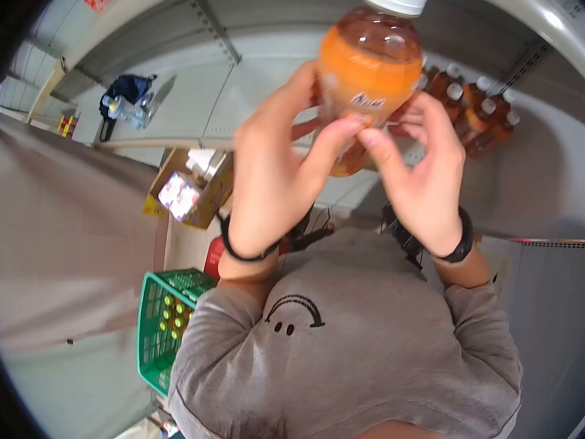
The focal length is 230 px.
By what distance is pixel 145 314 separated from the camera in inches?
27.68

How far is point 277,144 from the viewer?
0.12 meters

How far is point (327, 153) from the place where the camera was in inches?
5.54

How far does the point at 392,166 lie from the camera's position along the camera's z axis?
0.14 m

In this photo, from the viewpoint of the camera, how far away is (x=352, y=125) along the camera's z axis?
0.441 feet

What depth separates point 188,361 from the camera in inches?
6.16

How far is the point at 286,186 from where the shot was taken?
135mm

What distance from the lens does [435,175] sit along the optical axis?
0.411 ft

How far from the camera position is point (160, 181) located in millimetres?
796
